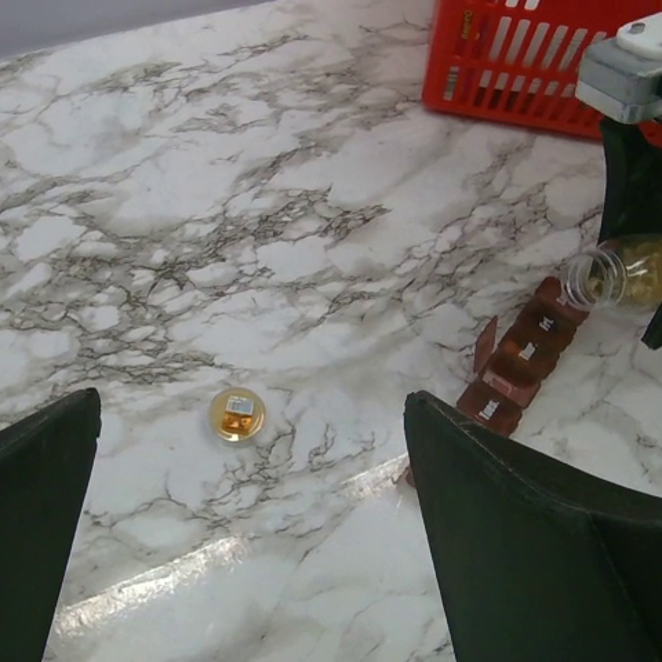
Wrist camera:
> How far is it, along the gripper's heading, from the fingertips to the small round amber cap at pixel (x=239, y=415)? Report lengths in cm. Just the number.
11.3
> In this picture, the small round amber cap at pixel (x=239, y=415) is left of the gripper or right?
left
